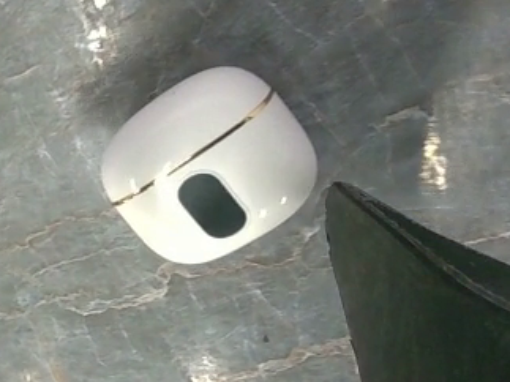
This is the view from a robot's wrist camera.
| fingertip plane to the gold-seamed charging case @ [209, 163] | 7 mm |
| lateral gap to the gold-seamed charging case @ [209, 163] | right by 12 mm |
